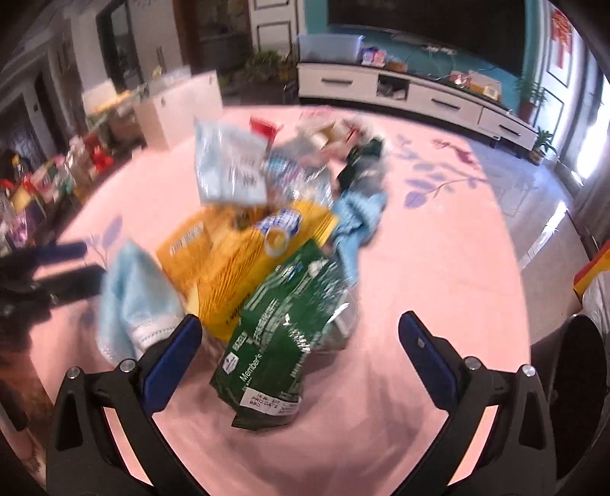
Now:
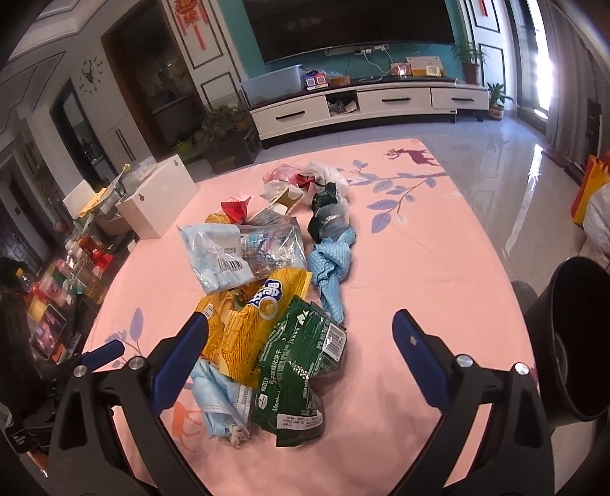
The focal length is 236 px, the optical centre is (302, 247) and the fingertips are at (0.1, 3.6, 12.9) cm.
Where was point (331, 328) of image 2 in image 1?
[348, 292]
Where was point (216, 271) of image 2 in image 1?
[223, 178]
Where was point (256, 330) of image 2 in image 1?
[251, 266]
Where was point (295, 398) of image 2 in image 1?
[278, 373]
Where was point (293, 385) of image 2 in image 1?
[282, 356]
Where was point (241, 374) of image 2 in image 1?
[214, 320]
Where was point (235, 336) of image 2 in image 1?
[223, 264]
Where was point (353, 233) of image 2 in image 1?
[386, 198]
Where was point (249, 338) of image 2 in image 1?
[241, 273]
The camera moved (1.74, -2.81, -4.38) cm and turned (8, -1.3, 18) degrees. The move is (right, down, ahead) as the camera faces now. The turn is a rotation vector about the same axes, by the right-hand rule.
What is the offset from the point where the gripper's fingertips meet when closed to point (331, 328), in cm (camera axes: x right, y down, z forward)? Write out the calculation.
Match in image 1: (348, 292)
Lens distortion: small
Without the rotation = (348, 292) rotated by (-8, 1.3, -18) degrees = (372, 309)
Disparity in x = 372 - 331 = 41 px
Pixels from centre = 372 - 302 = 70 px
Depth = (focal length * move right - pixels from centre * move ahead) / disparity = (236 * 1.74 - 70 * (-4.38)) / 41 = (410.64 - (-306.6)) / 41 = 717.24 / 41 = 17.5 cm
Right of the camera ~ 2.2 cm
Down from the camera ~ 6.3 cm
From the fingertips = (right, down, depth) - fingertips = (2.2, 6.3, 17.5) - (0.1, 3.6, 12.9) = (2.1, 2.7, 4.6) cm
Between the fingers? no
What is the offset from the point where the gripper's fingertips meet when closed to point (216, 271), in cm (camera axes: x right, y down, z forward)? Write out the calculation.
Match in image 1: (223, 178)
Lens distortion: too large to triangulate
Depth by eye ~ 19.2 cm
Right of the camera ~ -7.4 cm
Down from the camera ~ 2.0 cm
From the fingertips = (right, down, depth) - fingertips = (-7.4, 2.0, 19.2) - (0.1, 3.6, 12.9) = (-7.5, -1.6, 6.3) cm
Between the fingers? no
